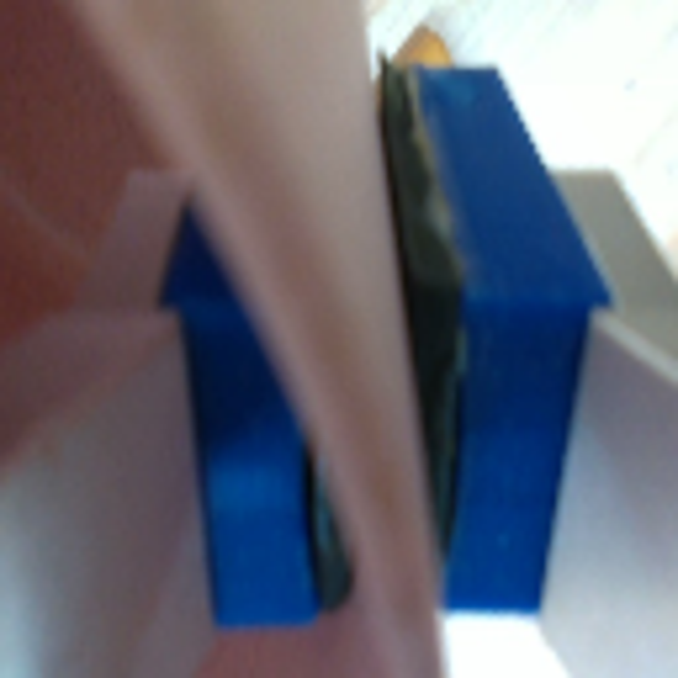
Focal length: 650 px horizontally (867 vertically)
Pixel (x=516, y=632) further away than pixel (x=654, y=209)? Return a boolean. True
